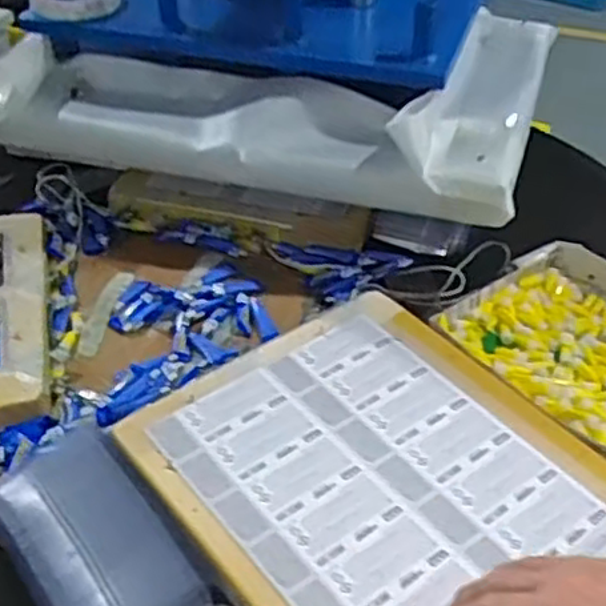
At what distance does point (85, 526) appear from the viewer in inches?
24.62

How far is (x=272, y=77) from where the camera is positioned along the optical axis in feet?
2.73

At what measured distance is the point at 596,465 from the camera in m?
0.64

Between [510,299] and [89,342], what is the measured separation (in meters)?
0.41

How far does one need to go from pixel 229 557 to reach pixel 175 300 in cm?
29.9

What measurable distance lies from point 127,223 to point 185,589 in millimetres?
475

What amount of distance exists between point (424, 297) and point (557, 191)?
304 millimetres

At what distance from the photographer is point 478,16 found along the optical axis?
1042 millimetres

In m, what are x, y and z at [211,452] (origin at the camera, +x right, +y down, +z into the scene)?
(-0.073, 0.119, 0.660)

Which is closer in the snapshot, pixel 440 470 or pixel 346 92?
pixel 440 470

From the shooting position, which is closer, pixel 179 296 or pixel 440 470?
pixel 440 470

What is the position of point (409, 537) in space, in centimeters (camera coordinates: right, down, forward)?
(7.7, 17.0, 59.4)

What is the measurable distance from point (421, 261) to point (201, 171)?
0.25m

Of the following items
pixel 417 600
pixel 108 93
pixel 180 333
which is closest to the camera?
pixel 417 600

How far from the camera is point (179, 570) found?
59.0cm

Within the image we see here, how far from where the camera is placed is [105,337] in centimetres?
80.9

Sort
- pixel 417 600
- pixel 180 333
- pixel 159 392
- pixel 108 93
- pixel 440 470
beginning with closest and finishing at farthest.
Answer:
pixel 417 600
pixel 440 470
pixel 159 392
pixel 180 333
pixel 108 93

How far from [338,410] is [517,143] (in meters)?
0.34

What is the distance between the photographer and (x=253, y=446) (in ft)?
2.18

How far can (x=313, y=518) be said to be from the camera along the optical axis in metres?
0.61

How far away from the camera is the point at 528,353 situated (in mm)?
774

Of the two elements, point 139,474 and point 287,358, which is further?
point 287,358

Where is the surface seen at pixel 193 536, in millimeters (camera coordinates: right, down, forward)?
(-80, 170, 604)
